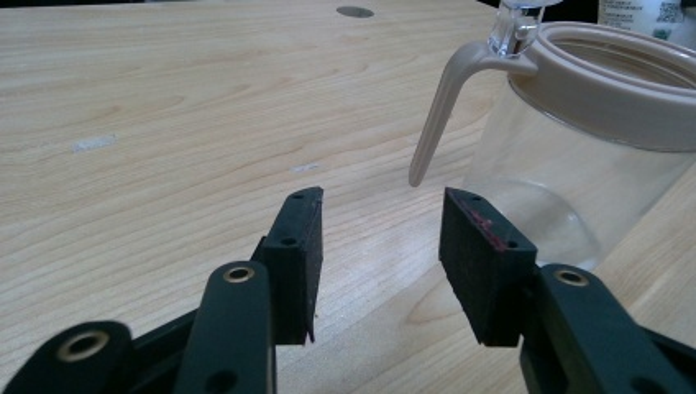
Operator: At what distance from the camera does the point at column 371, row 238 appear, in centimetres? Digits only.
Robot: 17.8
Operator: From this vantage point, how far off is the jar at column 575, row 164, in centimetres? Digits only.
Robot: 13.5
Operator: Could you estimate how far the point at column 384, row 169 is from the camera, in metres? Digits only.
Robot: 0.221
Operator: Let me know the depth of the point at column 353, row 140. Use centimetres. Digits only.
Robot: 24.1
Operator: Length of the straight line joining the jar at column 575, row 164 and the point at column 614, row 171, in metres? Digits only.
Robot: 0.013
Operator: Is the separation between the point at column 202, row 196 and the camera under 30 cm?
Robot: yes
